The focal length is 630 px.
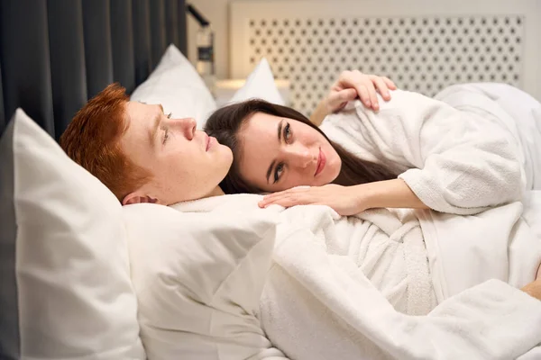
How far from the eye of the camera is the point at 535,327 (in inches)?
40.3

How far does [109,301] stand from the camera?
0.87 meters

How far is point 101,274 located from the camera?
33.7 inches

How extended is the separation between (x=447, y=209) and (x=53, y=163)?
2.78 ft

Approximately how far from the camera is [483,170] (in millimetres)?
1352

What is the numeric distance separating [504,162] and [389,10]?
178 centimetres

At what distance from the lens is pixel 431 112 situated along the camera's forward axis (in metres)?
1.52

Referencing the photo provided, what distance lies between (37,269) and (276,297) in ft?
1.25

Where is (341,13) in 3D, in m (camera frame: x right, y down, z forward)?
(0.34, -0.79, 3.01)

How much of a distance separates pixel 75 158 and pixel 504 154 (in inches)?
36.0

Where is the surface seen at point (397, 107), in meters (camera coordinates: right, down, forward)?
(0.31, -0.18, 1.55)

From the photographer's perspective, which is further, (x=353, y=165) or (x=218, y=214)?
(x=353, y=165)

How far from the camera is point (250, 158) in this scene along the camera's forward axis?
1.46 m

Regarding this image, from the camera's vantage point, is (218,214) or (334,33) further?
(334,33)

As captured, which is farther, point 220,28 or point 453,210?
point 220,28

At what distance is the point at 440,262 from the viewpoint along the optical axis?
1.25 metres

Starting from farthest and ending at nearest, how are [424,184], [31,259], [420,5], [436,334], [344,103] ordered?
1. [420,5]
2. [344,103]
3. [424,184]
4. [436,334]
5. [31,259]

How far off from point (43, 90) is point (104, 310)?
1.95 feet

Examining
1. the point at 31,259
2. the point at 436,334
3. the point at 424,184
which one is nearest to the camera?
the point at 31,259

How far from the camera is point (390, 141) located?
1549mm

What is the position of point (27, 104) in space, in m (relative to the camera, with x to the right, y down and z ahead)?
(-0.47, -0.15, 1.23)

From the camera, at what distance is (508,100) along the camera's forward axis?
1.91m

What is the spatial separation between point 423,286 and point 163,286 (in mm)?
563
